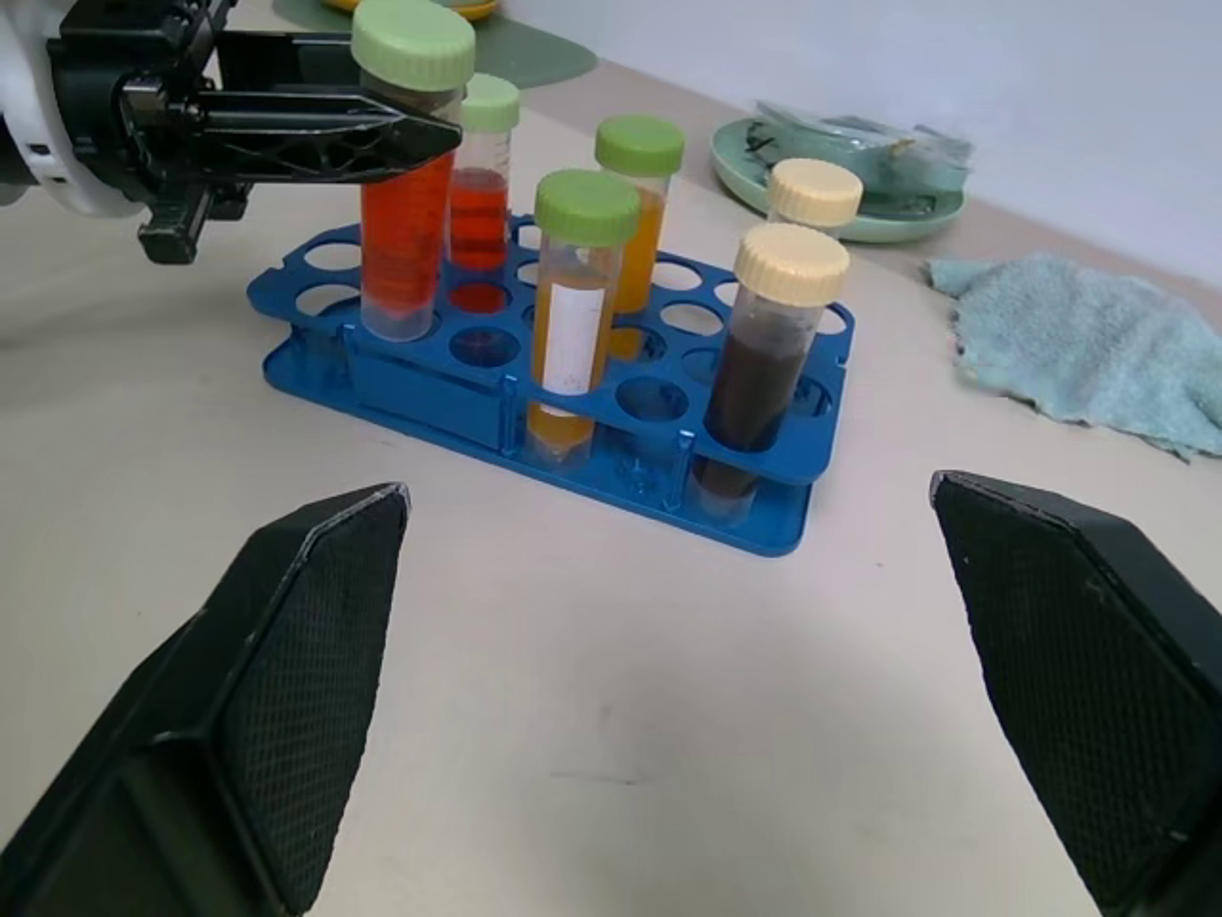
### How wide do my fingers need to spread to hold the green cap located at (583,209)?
It measures about 3.2 cm.

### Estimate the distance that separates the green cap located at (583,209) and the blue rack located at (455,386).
It's about 9.4 cm.

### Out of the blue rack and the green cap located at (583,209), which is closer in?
The closer one is the green cap.

